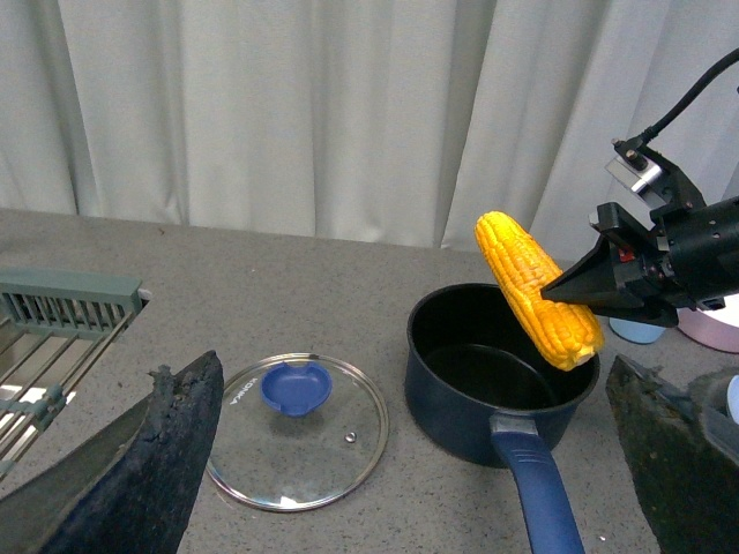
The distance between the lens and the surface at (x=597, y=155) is 24.0 in.
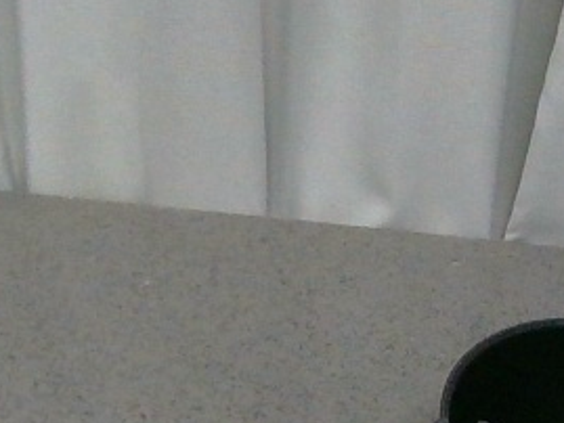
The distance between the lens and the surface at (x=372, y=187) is 26.9 in.
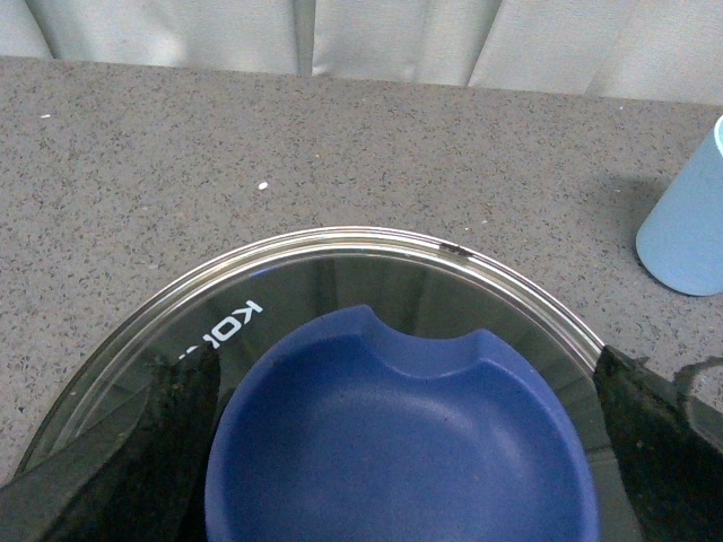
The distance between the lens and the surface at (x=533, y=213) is 11.3 in.
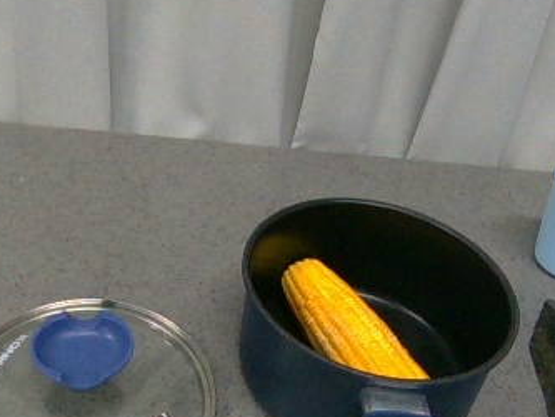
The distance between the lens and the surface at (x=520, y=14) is 25.4 in.
